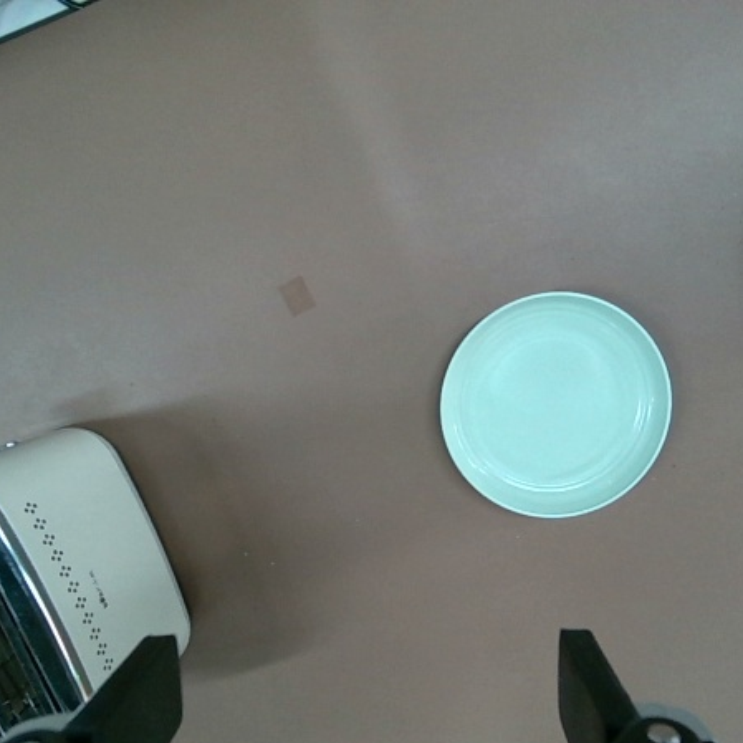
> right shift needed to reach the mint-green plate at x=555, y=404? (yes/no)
yes
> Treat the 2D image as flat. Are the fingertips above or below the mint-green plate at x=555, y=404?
below
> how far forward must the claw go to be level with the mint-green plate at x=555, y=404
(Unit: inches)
16.2 in
